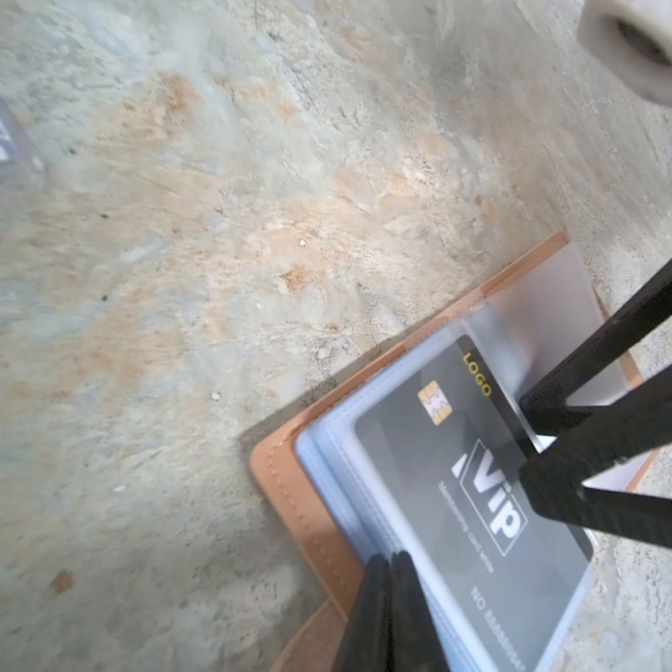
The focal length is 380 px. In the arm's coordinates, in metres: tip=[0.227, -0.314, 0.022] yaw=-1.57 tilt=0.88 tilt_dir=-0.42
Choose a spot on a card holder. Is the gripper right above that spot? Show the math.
Card holder: pixel (276, 467)
Where the gripper would land: (372, 557)
Error right in the image: about -0.029 m
Error up in the image: about 0.022 m
Image right, in the arm's axes = (cos(yaw), sin(yaw)) = (cos(-1.57), sin(-1.57)) = (0.001, -1.000)
Image up, in the arm's axes = (-sin(yaw), cos(yaw)) = (1.000, 0.001)
Move = error right * image right + error up * image up = -0.029 * (0.001, -1.000) + 0.022 * (1.000, 0.001) = (0.022, 0.029) m
New position = tip + move = (0.227, -0.314) + (0.022, 0.029) = (0.249, -0.285) m
Length of the move = sqrt(0.022^2 + 0.029^2) = 0.036 m
Lined up (within 0.02 m)? 0.036 >= 0.02, so no
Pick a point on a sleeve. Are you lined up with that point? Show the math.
Sleeve: pixel (329, 467)
Where the gripper would land: (372, 557)
Error right in the image: about -0.016 m
Error up in the image: about 0.022 m
Image right, in the arm's axes = (cos(yaw), sin(yaw)) = (cos(-1.57), sin(-1.57)) = (0.001, -1.000)
Image up, in the arm's axes = (-sin(yaw), cos(yaw)) = (1.000, 0.001)
Move = error right * image right + error up * image up = -0.016 * (0.001, -1.000) + 0.022 * (1.000, 0.001) = (0.022, 0.016) m
New position = tip + move = (0.227, -0.314) + (0.022, 0.016) = (0.249, -0.298) m
Length of the move = sqrt(0.022^2 + 0.016^2) = 0.027 m
Lined up (within 0.02 m)? 0.027 >= 0.02, so no
